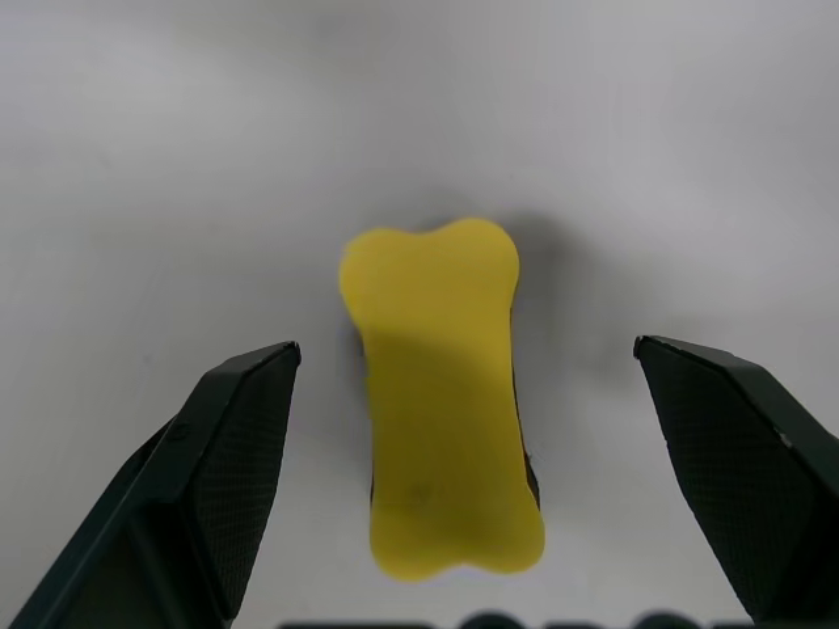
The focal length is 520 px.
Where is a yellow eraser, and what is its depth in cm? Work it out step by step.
Location: (442, 395)
Edge pixels: (425, 232), (457, 566)
Span in the image = √((457 - 425)² + (566 - 232)²) = 336 px
Physical span ≈ 6.7 cm
Distance from the camera = focal length × physical span / span in the image = 520 × 6.7 / 336 = 10.4 cm
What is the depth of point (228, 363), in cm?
8.5
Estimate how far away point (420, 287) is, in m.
0.107
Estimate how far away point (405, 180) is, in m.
0.123
